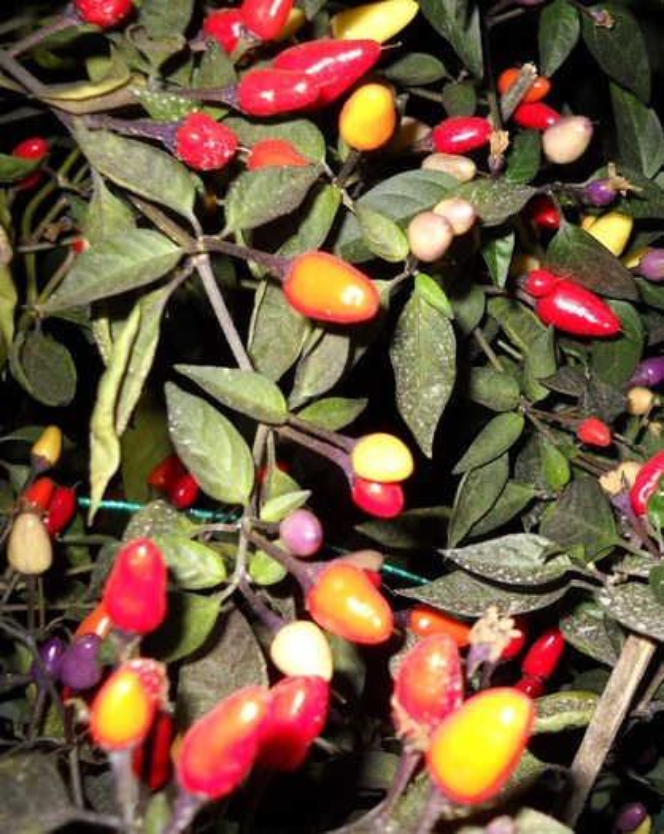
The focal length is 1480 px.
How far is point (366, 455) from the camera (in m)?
0.282
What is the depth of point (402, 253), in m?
0.306
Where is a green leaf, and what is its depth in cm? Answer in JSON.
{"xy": [480, 596], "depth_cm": 34.5}
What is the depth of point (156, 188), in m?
0.285
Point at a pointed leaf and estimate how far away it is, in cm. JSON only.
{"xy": [423, 367], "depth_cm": 31.6}
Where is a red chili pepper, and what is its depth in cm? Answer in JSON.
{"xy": [331, 64], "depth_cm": 30.1}
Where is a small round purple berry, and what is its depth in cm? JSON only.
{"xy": [81, 663], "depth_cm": 32.9}
